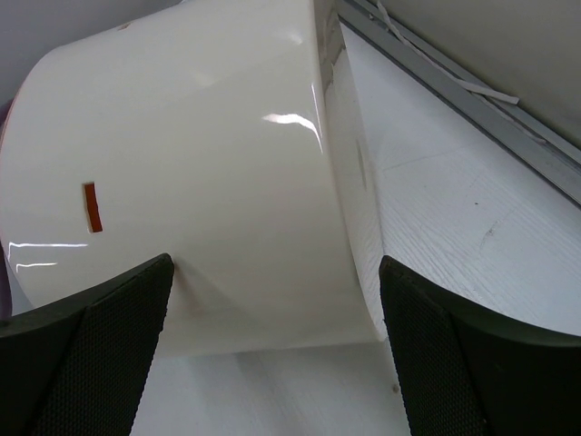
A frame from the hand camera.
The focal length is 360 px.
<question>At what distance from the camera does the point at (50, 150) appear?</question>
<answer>From where the picture was taken, the point at (50, 150) is about 16.3 centimeters away.</answer>
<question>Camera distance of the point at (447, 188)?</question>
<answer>From the lens, the point at (447, 188) is about 34.9 centimeters away.</answer>
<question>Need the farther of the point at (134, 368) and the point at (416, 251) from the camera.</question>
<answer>Between the point at (134, 368) and the point at (416, 251), the greater distance from the camera belongs to the point at (416, 251).</answer>
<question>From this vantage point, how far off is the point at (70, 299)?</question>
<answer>The range from the camera to the point at (70, 299) is 9.7 centimeters.</answer>
